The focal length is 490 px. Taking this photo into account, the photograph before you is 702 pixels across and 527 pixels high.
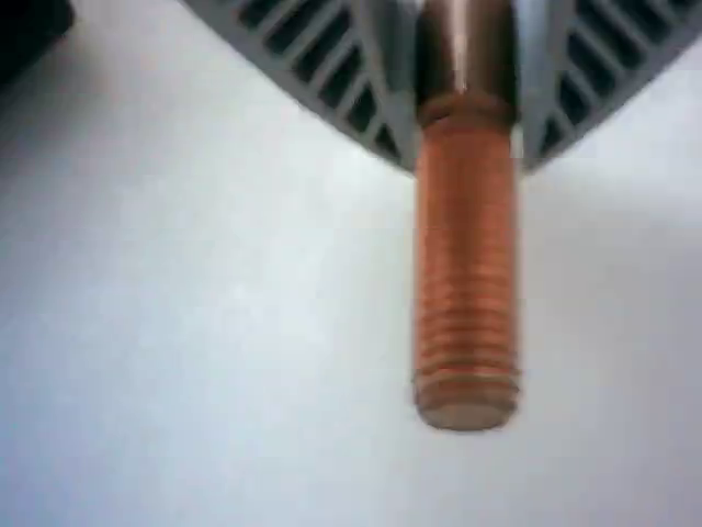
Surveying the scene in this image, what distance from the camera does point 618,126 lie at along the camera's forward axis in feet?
0.495

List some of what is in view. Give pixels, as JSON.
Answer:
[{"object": "bolt", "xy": [466, 298]}]
